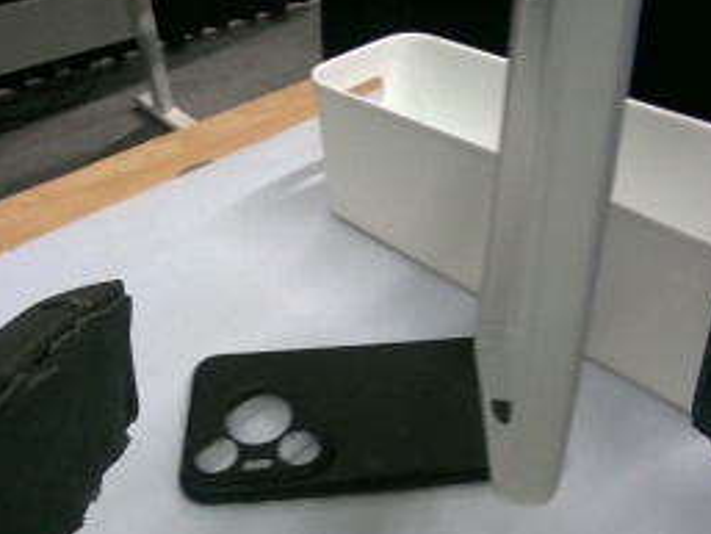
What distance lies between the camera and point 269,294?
0.344 meters

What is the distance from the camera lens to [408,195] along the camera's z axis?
1.093 feet

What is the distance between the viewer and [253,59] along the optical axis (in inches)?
88.68

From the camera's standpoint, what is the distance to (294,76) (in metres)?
2.150

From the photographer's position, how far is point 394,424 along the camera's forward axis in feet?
0.864

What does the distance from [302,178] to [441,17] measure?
94.5 centimetres

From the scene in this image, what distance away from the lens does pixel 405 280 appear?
0.351 metres

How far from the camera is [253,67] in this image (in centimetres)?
219.8

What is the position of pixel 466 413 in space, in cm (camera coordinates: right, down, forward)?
(5.0, 6.6, 26.8)

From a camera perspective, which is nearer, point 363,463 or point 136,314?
point 363,463

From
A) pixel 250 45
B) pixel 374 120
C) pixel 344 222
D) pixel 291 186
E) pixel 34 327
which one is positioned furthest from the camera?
pixel 250 45

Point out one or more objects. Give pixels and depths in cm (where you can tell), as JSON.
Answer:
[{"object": "white bin", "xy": [659, 217]}, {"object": "black case", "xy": [355, 419], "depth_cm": 26.6}]

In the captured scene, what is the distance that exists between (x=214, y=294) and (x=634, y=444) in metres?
0.230

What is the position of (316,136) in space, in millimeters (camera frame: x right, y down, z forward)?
(-31, -104, 485)

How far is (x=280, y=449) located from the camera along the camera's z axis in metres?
0.255

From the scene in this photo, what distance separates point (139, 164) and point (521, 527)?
1.313 ft

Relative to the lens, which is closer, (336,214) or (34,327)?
(34,327)

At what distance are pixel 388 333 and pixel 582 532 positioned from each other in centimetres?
13.3
